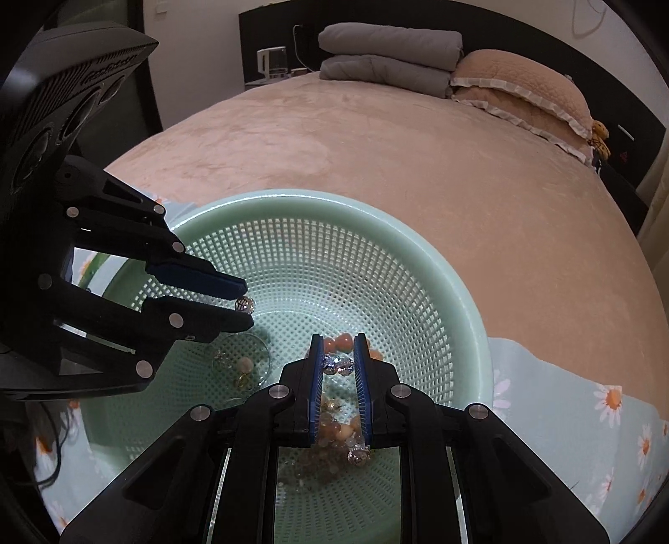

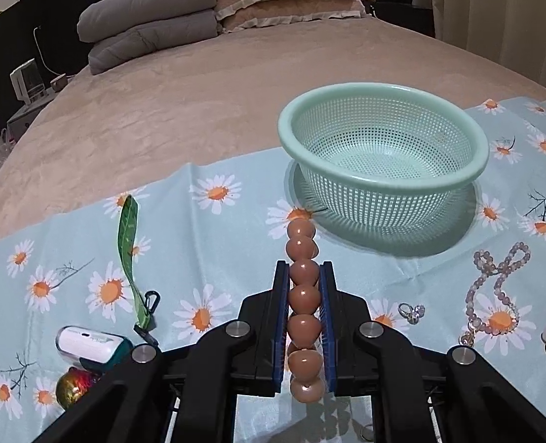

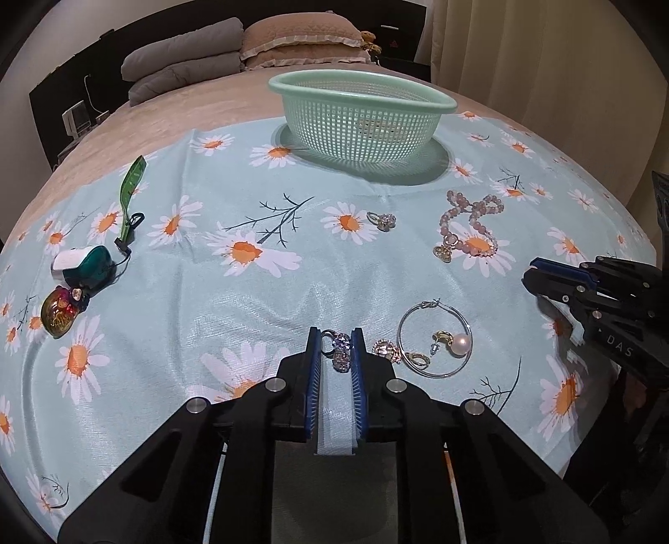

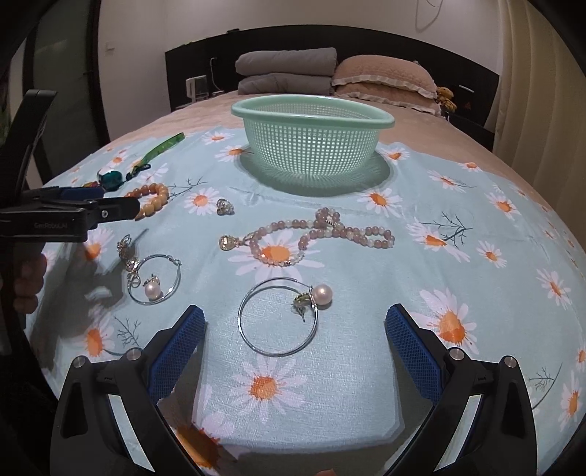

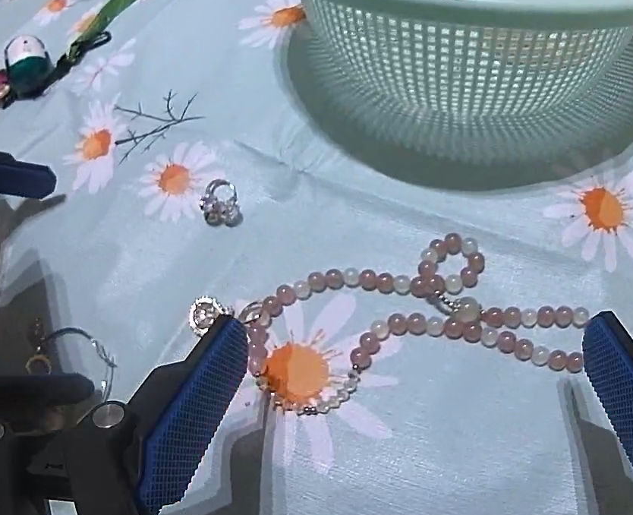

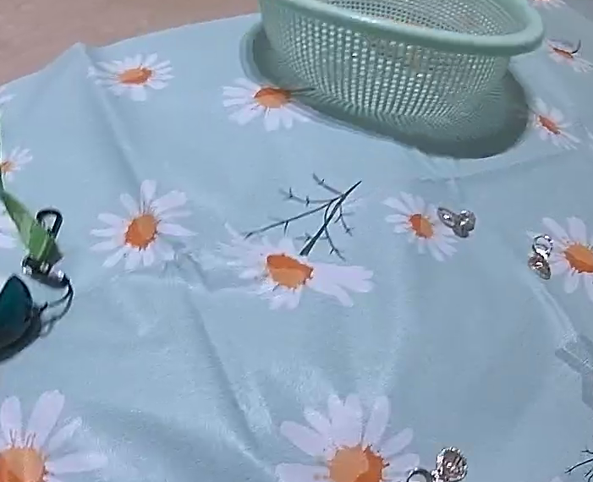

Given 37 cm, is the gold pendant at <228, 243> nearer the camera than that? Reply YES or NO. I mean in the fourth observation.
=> YES
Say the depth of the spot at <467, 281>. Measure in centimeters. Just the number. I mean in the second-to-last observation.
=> 15.7
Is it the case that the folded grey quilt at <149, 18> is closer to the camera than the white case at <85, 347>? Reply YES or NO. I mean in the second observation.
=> NO
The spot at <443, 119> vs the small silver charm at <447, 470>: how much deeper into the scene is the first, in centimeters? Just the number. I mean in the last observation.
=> 14.5
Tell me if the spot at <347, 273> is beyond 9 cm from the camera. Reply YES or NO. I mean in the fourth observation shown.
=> YES
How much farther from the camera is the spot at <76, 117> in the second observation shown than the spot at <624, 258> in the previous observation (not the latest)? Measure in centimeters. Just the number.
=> 50.1
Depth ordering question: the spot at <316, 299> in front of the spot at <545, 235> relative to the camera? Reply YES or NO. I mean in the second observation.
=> YES
